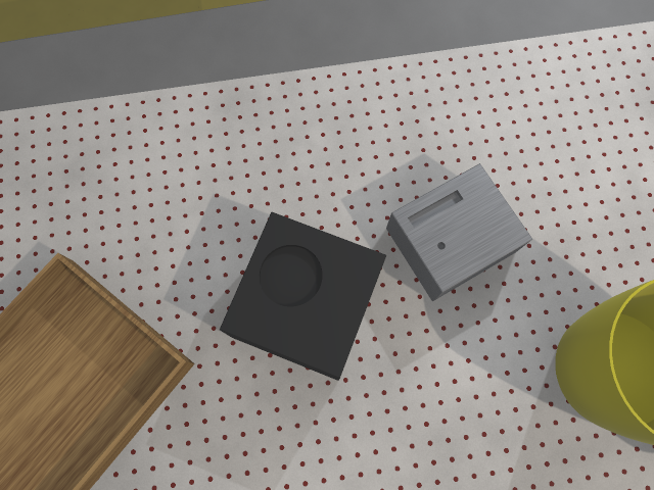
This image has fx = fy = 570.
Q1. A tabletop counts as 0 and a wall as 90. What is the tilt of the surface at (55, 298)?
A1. 0 degrees

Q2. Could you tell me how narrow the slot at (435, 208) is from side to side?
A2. 0.7 centimetres

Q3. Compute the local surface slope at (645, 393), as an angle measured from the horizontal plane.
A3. 0 degrees

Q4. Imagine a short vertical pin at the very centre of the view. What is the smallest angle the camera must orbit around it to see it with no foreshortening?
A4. 75 degrees

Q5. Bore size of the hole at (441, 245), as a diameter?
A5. 0.4 centimetres

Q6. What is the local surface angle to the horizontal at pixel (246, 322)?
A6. 0 degrees

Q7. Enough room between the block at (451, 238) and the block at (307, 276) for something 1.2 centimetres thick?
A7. yes

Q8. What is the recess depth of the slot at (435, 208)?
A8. 0.4 centimetres

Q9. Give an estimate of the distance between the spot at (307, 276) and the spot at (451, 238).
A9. 8.5 centimetres

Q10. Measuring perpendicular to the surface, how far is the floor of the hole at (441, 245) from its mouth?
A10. 0.4 centimetres

